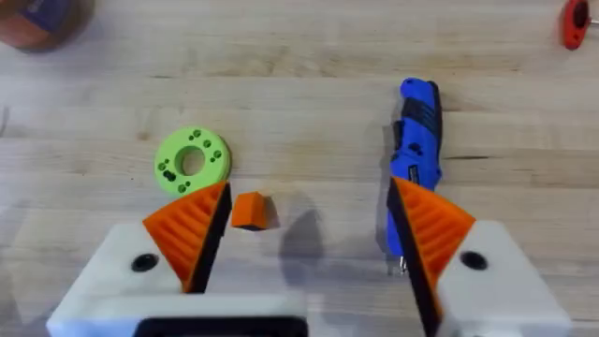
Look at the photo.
Input: Camera-to-blue screwdriver located at <416, 140> range? Answer in a sentence.
Output: The blue screwdriver located at <416, 140> lies at roughly 38 cm from the camera.
Input: How far is point <229, 242> from where the picture was taken? Answer in a sentence.
Output: Judging by eye, point <229, 242> is 41 cm from the camera.
Input: I'd like the distance from the camera to point <577, 80>. Answer in a sentence.
Output: The range from the camera to point <577, 80> is 42 cm.
